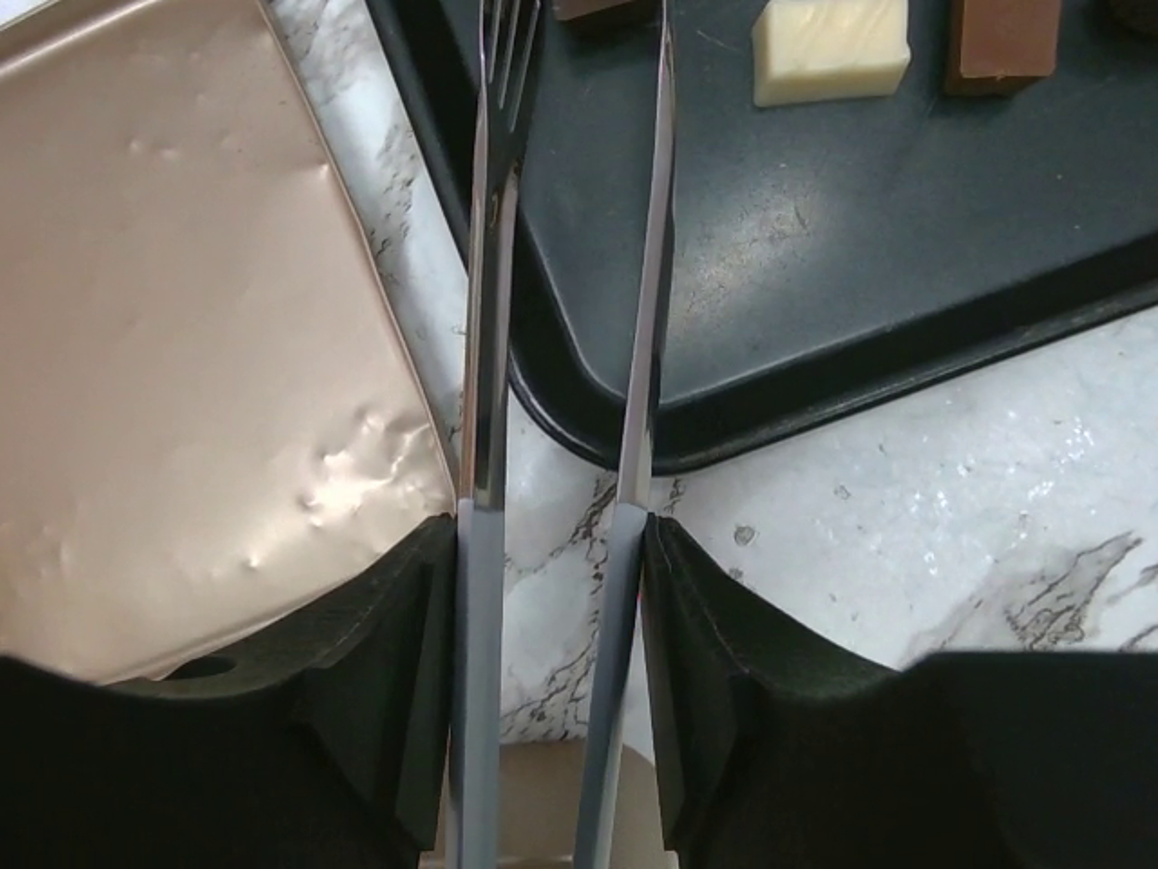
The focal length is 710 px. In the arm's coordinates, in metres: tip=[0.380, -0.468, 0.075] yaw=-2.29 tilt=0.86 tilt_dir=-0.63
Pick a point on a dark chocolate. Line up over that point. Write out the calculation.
Dark chocolate: at (1003, 49)
Where the gripper would land: (579, 507)
Offset right in the image ≈ 0.102 m
Offset up in the image ≈ 0.110 m
Image right, in the arm's axes = (cos(yaw), sin(yaw)) = (cos(-2.29), sin(-2.29)) = (-0.659, -0.752)
Image up, in the arm's axes = (-sin(yaw), cos(yaw)) = (0.752, -0.659)
Move = offset right × image right + offset up × image up = 0.102 × (-0.659, -0.752) + 0.110 × (0.752, -0.659) = (0.016, -0.149) m
New position = tip + move = (0.380, -0.468) + (0.016, -0.149) = (0.396, -0.617) m
Distance to move = √(0.016² + (-0.149)²) = 0.150 m
Lined up to begin with (within 0.02 m)? 0.150 ≥ 0.02, so no
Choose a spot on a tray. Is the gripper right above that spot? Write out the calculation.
Tray: at (874, 248)
Where the gripper would land: (579, 507)
Offset right in the image ≈ 0.078 m
Offset up in the image ≈ 0.069 m
Image right, in the arm's axes = (cos(yaw), sin(yaw)) = (cos(-2.29), sin(-2.29)) = (-0.659, -0.752)
Image up, in the arm's axes = (-sin(yaw), cos(yaw)) = (0.752, -0.659)
Move = offset right × image right + offset up × image up = 0.078 × (-0.659, -0.752) + 0.069 × (0.752, -0.659) = (0.000, -0.104) m
New position = tip + move = (0.380, -0.468) + (0.000, -0.104) = (0.380, -0.572) m
Distance to move = √(0.000² + (-0.104)²) = 0.104 m
Lined up (within 0.02 m)? 0.104 ≥ 0.02, so no
